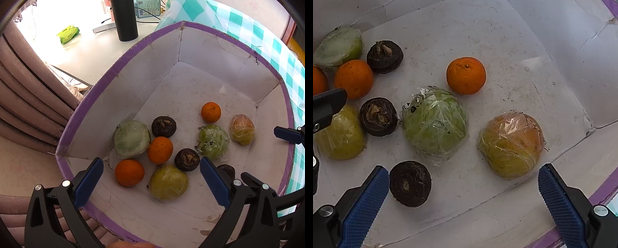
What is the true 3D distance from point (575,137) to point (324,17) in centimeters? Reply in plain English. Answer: The actual distance between point (575,137) and point (324,17) is close to 32.0 cm.
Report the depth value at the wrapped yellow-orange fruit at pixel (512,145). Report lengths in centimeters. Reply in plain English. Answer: The wrapped yellow-orange fruit at pixel (512,145) is at a depth of 17.7 cm.
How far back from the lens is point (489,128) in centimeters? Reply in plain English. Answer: From where the picture was taken, point (489,128) is about 19.1 cm away.
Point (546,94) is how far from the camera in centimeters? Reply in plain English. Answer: The scene depth at point (546,94) is 22.6 cm.
